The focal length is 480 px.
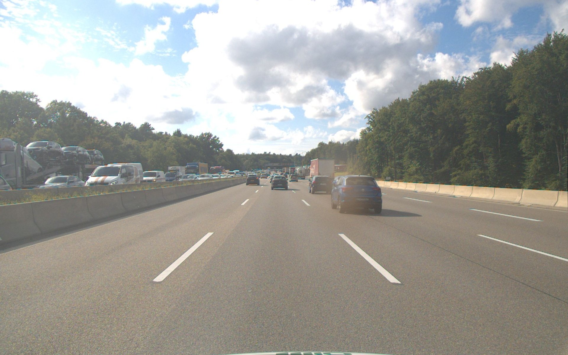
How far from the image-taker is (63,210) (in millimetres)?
13752

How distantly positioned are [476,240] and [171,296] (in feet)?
26.9

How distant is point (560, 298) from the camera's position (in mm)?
6044

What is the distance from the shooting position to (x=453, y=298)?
19.7 ft

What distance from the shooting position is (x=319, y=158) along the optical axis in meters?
71.3

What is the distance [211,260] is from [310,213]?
10980 millimetres

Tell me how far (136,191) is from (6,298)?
1559cm

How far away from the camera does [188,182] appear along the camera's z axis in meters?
35.6

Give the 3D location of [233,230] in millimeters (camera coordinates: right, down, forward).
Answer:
(-1541, 1495, 13333)

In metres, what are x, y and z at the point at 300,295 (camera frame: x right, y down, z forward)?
(0.16, 1.48, 6.13)

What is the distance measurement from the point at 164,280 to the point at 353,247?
4687 mm

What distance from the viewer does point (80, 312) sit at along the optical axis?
5.36 m

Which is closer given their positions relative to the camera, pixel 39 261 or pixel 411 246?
pixel 39 261

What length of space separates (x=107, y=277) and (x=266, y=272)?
7.91 ft

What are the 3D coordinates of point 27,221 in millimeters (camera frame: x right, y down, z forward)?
(-6402, 1105, 11731)

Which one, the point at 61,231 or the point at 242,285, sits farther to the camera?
the point at 61,231

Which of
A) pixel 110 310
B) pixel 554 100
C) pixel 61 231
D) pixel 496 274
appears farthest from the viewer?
pixel 554 100

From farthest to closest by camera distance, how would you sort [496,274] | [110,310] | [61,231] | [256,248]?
[61,231], [256,248], [496,274], [110,310]

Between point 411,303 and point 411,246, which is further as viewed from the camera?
point 411,246

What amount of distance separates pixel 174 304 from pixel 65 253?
14.5 feet

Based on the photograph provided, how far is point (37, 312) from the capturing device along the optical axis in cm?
537

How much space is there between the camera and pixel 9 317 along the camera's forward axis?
5.19 m

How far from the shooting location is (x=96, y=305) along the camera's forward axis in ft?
18.5
